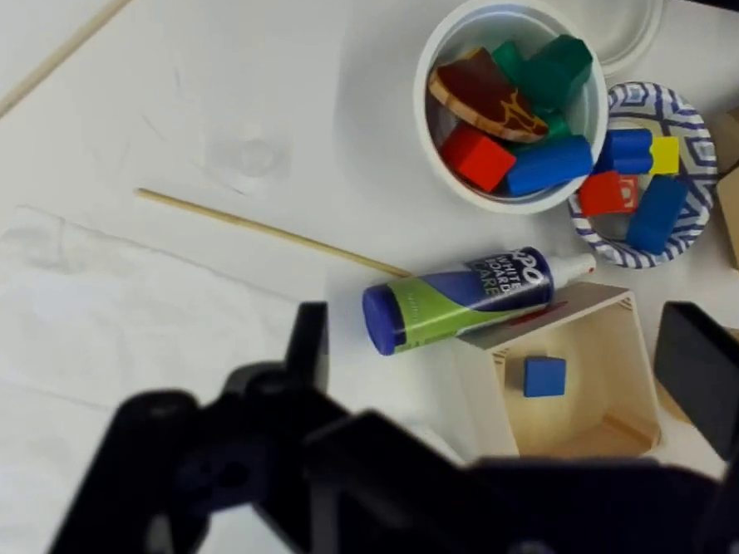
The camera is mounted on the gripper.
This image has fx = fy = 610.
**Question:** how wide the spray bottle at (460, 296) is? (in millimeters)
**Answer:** 47 millimeters

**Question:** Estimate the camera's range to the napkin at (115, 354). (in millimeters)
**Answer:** 414 millimeters

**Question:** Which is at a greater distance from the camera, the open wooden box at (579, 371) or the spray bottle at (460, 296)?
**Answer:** the open wooden box

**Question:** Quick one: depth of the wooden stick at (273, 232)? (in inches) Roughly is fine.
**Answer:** 17 inches

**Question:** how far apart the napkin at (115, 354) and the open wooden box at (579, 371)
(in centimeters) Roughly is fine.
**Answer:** 36 centimeters

